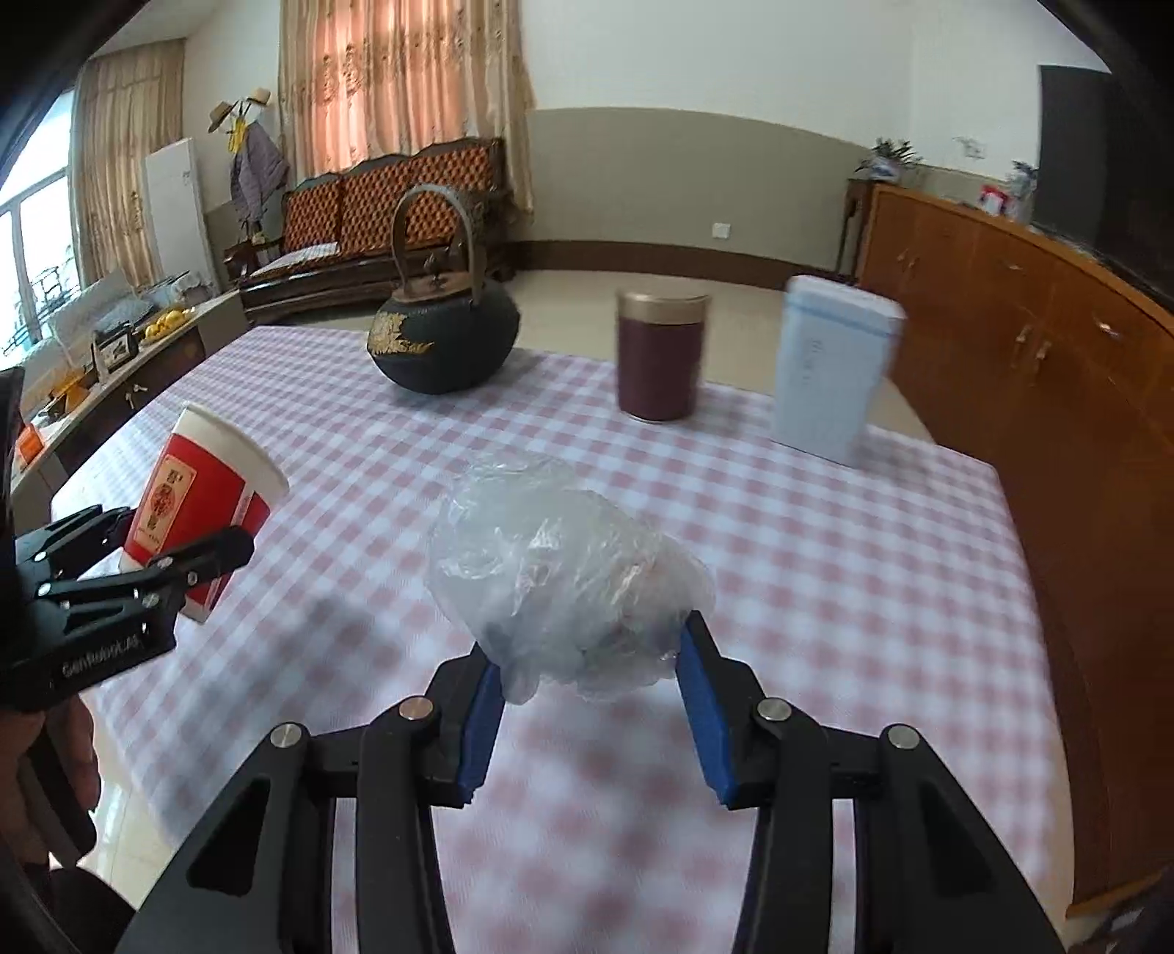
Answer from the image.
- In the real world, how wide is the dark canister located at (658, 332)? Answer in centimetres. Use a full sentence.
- The span of the dark canister located at (658, 332) from edge to edge is 6.3 cm.
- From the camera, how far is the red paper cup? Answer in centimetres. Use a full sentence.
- The camera is separated from the red paper cup by 13.6 cm.
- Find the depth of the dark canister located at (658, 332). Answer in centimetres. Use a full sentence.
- The dark canister located at (658, 332) is at a depth of 30.2 cm.
